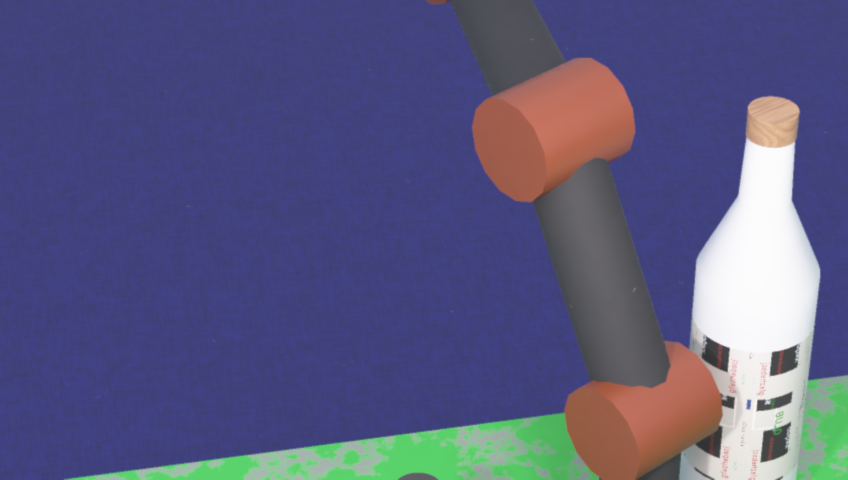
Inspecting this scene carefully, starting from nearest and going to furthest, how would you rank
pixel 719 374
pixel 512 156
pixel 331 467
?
pixel 512 156, pixel 719 374, pixel 331 467

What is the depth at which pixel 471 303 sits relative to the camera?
2.80 metres

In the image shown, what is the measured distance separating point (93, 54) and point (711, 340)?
2.07m

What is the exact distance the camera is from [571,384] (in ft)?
8.74

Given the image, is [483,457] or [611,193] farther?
[483,457]

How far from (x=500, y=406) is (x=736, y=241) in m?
1.31

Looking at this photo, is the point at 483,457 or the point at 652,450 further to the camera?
the point at 483,457

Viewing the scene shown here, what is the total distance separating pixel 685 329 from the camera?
108.24 inches

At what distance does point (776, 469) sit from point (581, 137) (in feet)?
0.93

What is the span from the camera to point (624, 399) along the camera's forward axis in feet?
4.32

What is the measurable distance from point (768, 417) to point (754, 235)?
13.0 centimetres

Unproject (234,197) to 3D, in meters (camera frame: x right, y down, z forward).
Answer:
(-0.255, -0.057, 2.992)

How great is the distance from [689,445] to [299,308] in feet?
4.84

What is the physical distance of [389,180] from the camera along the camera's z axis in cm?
302.3

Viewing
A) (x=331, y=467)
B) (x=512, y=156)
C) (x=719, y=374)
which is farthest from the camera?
(x=331, y=467)

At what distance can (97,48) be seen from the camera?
3.32 metres

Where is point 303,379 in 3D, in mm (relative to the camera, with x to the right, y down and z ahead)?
(-145, 168, 2675)

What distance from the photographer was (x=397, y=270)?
9.364 ft

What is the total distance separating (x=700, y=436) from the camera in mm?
1351

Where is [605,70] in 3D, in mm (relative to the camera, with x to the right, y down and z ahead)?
(107, -100, 1308)

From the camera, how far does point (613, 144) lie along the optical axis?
1.30m

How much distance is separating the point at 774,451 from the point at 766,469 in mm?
14

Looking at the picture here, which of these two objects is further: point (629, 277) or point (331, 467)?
point (331, 467)
